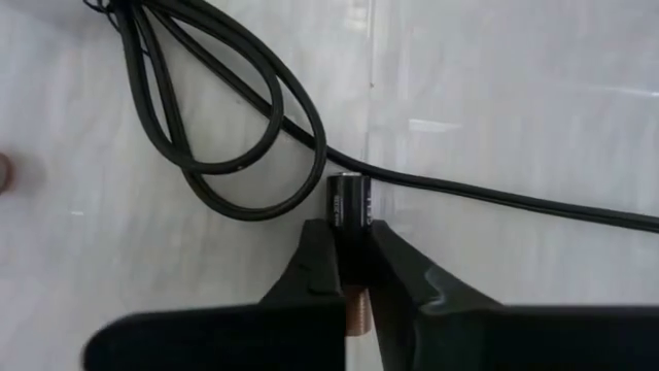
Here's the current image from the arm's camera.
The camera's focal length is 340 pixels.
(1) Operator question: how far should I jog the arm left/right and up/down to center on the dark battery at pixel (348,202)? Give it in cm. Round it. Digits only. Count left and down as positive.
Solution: [+1, -2]
